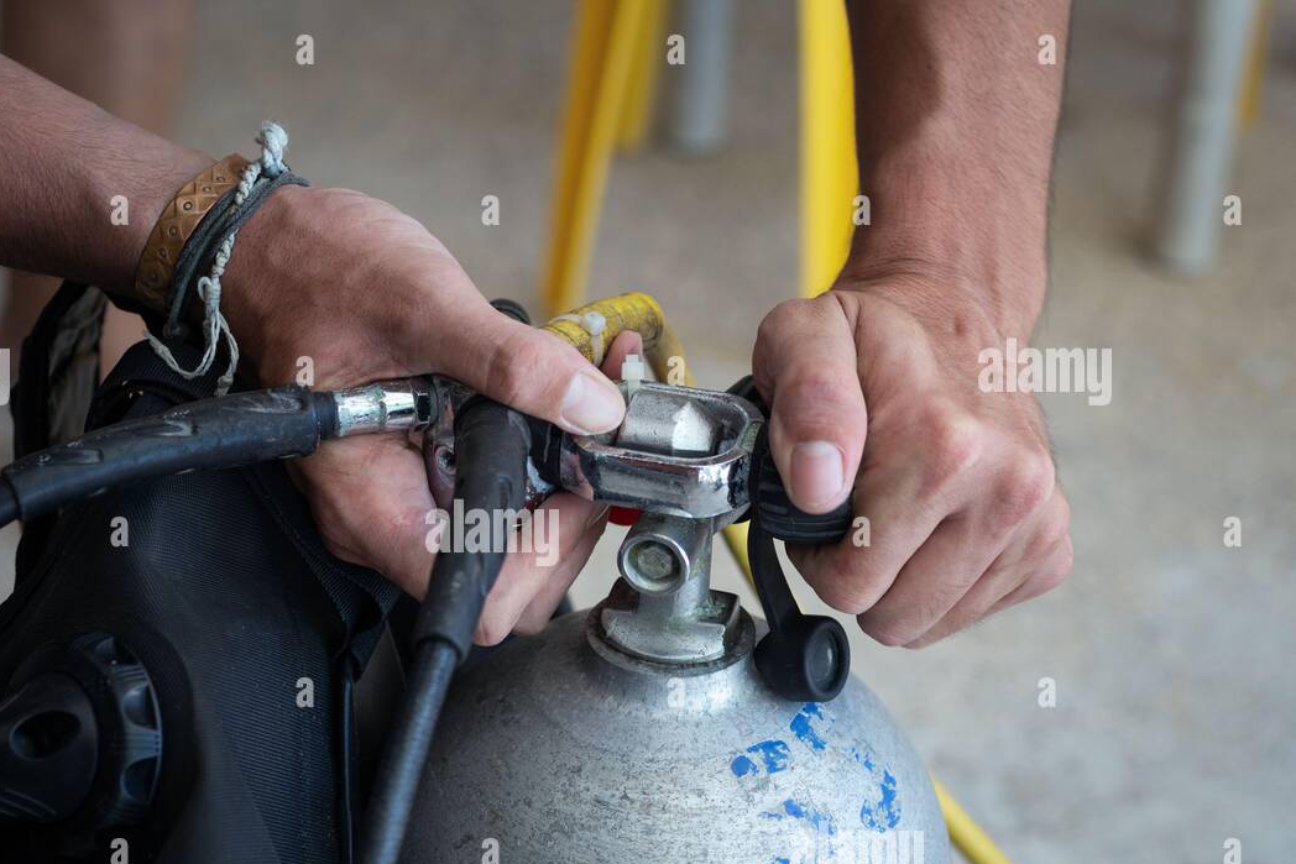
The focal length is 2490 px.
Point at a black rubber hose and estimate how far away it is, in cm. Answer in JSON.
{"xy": [426, 698], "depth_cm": 71.6}
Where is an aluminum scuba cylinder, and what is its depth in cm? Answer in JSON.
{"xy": [667, 843], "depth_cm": 80.1}
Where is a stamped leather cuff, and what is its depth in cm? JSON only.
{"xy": [182, 228], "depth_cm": 86.3}
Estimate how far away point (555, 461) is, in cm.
81.6
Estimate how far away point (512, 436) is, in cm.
79.2
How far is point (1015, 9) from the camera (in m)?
0.976
